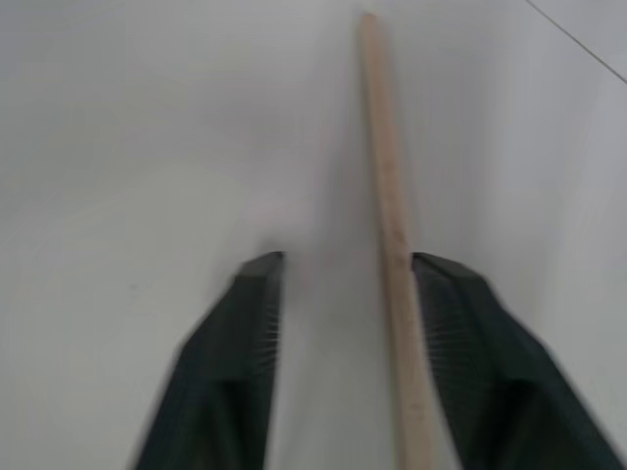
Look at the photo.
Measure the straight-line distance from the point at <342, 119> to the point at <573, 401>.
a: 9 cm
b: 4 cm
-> a
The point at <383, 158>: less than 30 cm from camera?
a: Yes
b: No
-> a
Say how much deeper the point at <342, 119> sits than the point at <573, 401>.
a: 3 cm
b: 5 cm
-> b
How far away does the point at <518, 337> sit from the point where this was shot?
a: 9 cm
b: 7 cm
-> b
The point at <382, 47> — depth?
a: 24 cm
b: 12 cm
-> b
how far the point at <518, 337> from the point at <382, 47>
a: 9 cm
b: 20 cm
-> a
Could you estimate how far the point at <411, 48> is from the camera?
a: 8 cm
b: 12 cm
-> b
